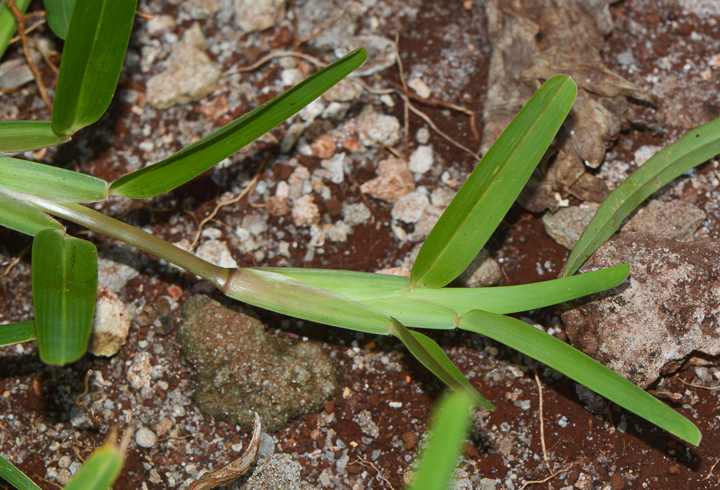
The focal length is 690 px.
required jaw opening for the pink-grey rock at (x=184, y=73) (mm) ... 10
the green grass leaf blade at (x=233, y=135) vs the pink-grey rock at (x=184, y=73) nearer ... green grass leaf blade
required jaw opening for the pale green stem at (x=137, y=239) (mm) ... 3
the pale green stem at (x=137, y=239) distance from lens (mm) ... 108
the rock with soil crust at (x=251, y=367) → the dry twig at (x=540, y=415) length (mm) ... 49
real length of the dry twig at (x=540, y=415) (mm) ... 18
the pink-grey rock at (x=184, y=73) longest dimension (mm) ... 16
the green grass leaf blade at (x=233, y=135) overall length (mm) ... 43
